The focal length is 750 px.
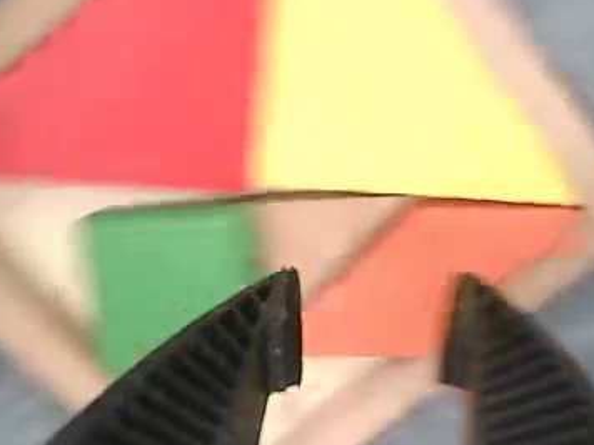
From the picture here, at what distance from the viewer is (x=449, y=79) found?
0.147 m

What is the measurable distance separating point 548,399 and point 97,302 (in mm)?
100

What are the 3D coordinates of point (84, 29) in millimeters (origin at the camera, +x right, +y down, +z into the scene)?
(-39, -36, 142)

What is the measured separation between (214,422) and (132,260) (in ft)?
0.229

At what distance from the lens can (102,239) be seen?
0.158 m

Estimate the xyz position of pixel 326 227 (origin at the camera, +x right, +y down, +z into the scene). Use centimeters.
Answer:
(0.6, 0.1, 16.3)

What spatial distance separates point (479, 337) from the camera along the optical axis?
11.1cm

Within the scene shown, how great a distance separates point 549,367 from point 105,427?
58mm

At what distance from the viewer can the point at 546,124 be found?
15.0 cm

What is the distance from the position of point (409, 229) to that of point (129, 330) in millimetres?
63

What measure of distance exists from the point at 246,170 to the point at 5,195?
49mm

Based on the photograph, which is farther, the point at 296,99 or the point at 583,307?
the point at 583,307

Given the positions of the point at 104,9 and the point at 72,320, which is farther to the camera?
the point at 72,320

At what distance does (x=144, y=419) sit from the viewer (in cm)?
9.5

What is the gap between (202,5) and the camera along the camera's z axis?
0.140 meters

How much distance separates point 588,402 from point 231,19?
0.300 ft

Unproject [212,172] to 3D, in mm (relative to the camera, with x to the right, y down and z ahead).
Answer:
(-17, -10, 154)

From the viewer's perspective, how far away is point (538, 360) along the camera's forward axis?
104 millimetres

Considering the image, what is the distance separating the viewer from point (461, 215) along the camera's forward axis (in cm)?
15.6

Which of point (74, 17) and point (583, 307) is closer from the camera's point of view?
point (74, 17)

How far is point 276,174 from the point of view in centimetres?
15.5
